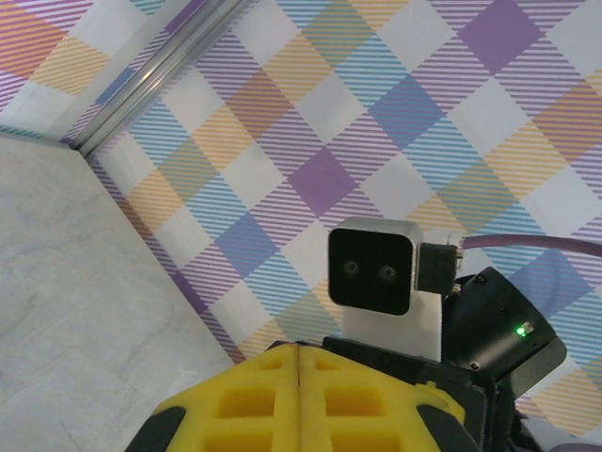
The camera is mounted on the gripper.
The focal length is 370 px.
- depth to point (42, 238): 0.45 m
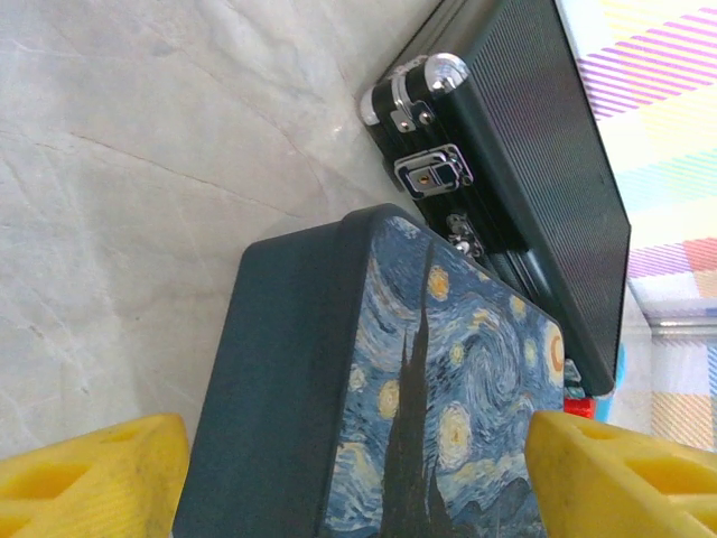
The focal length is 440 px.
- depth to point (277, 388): 0.14 m
